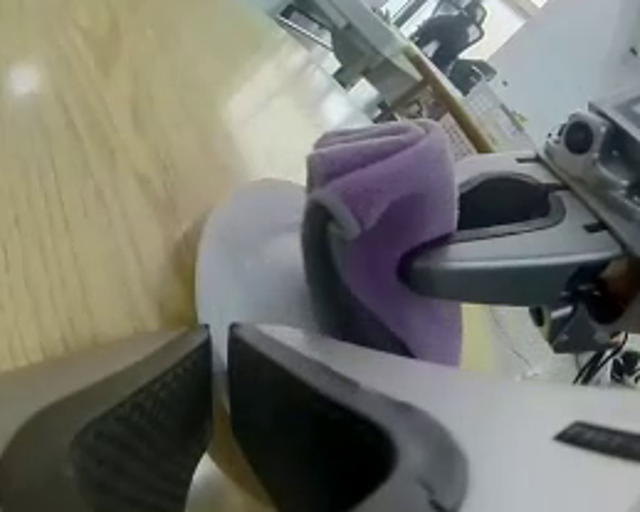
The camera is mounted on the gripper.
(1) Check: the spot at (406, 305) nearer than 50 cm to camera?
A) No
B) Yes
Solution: B)
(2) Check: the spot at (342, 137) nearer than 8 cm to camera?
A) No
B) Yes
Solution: A)
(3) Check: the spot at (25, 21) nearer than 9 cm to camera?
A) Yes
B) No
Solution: B)
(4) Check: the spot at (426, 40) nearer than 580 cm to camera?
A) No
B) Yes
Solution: B)
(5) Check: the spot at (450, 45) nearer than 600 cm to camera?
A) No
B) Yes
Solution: B)
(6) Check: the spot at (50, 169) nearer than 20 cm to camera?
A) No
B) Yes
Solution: B)
